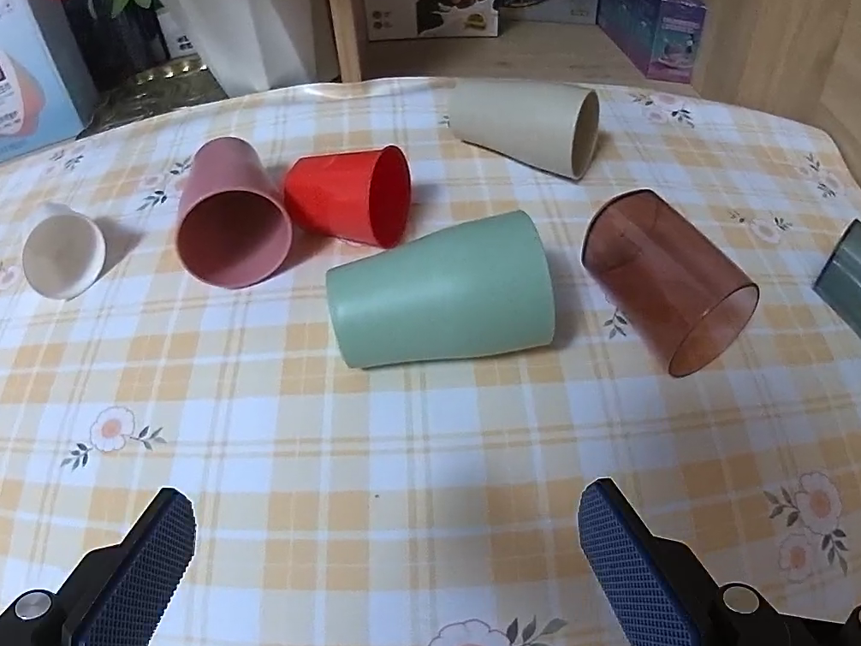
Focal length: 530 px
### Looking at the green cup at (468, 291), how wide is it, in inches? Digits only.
2.4

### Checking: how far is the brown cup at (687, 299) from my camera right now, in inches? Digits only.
8.9

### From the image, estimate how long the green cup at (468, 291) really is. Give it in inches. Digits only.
4.1

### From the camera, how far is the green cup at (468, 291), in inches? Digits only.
9.4

